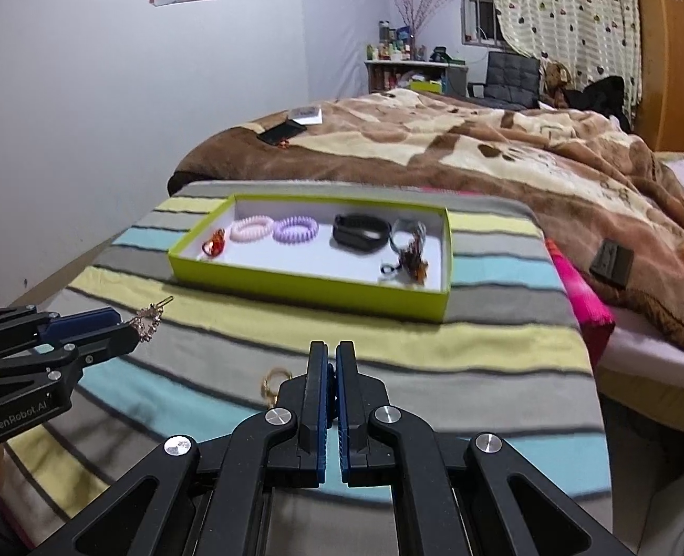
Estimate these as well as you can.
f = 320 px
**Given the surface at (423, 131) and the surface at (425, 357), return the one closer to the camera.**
The surface at (425, 357)

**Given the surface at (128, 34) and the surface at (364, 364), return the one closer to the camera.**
The surface at (364, 364)

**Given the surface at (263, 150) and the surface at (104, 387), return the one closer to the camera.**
The surface at (104, 387)

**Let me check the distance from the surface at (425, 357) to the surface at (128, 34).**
About 1.711 metres

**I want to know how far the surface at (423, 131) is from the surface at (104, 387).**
About 0.997 metres

